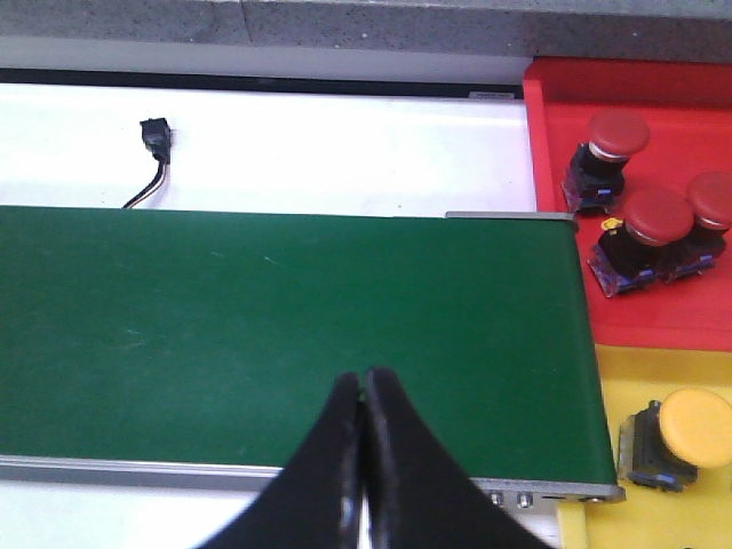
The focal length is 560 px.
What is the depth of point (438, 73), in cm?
47.6
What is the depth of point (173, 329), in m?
0.306
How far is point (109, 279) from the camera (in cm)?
32.2
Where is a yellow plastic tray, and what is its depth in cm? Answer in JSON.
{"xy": [657, 519], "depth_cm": 31.2}
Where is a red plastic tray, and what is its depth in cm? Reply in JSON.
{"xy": [682, 97], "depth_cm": 45.5}
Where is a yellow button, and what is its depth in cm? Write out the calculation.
Pixel: (694, 416)
Opposite edges: (695, 388), (695, 464)
Span in pixels = 464 - 388 = 76 px
Real span ≈ 3.6 cm
Distance from the camera = focal length × real span / span in pixels = 560 × 3.6 / 76 = 26.5 cm
